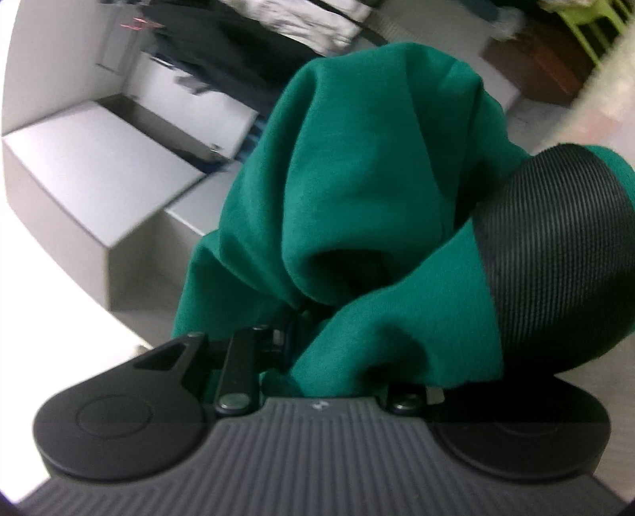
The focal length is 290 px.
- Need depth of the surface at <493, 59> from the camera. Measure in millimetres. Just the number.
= 1280
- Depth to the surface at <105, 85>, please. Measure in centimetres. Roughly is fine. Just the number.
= 138
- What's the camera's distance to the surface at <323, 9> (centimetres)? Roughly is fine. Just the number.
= 92
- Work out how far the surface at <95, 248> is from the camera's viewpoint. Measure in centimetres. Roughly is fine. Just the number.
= 92
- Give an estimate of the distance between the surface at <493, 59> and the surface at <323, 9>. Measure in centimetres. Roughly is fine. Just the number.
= 116
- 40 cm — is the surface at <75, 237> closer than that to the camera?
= No.
